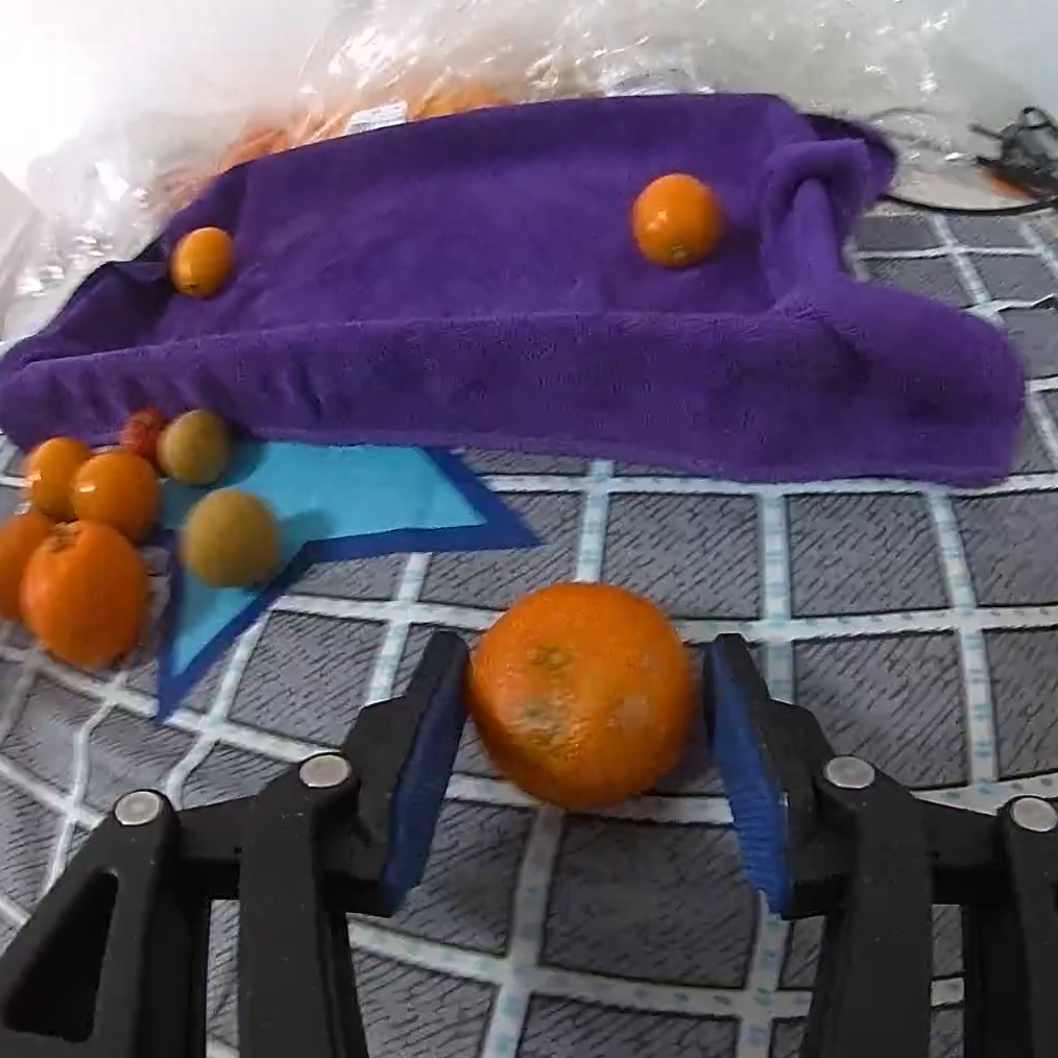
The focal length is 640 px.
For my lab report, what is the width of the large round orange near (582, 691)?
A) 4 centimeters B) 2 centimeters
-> A)
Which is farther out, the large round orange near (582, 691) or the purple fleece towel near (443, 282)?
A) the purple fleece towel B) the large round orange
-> A)
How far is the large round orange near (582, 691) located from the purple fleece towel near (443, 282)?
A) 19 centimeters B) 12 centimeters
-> A)
